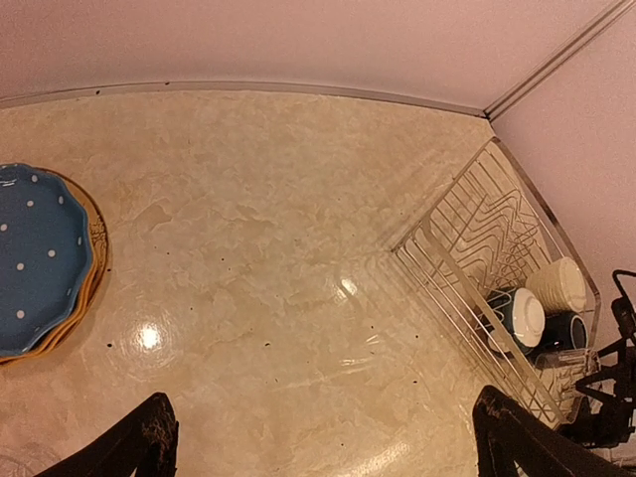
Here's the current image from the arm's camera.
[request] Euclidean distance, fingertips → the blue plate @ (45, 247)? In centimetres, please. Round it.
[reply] The blue plate is 29 centimetres away.
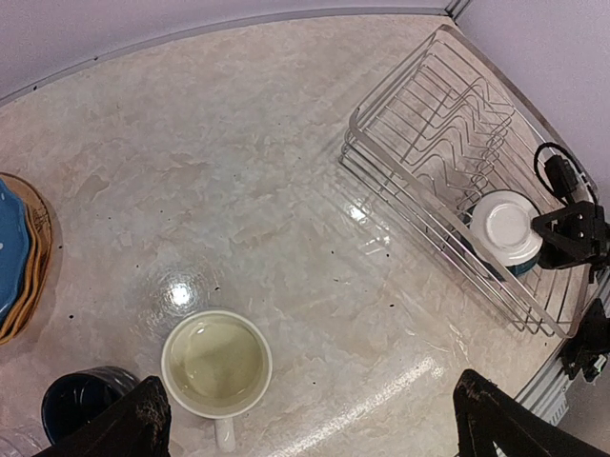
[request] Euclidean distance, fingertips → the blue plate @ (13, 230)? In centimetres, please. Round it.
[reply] The blue plate is 33 centimetres away.
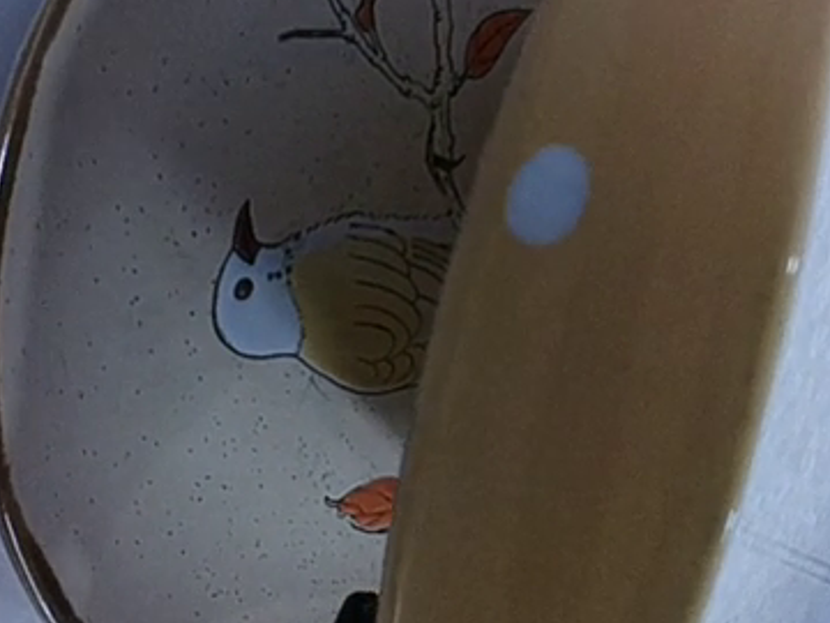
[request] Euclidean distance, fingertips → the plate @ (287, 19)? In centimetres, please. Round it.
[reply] The plate @ (287, 19) is 9 centimetres away.
